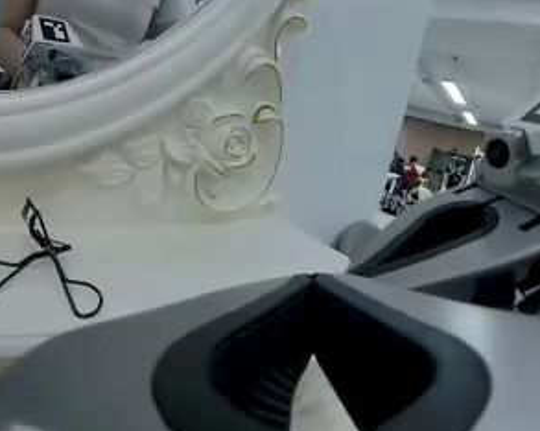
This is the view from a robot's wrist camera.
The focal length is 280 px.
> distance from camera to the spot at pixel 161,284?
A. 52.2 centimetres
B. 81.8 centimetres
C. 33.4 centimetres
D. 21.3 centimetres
D
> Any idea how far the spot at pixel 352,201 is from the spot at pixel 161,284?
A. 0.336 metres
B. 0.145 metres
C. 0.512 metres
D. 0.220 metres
C
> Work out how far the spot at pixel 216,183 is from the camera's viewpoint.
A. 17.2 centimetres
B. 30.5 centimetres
B
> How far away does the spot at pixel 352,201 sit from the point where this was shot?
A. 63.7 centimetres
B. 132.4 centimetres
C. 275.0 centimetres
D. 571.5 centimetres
A
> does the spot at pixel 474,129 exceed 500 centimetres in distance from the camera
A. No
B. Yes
A
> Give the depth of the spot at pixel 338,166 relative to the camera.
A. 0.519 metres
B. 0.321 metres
A
